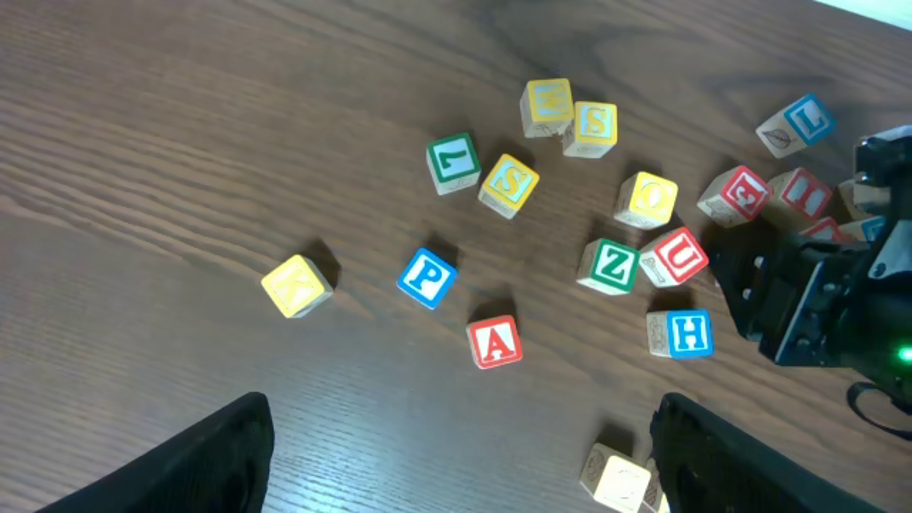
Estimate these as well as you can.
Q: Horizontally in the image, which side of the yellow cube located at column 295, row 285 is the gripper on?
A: Right
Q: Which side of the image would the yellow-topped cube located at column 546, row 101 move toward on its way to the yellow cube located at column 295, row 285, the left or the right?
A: Left
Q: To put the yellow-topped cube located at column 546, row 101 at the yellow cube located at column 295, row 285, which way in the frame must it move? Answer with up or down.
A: Down
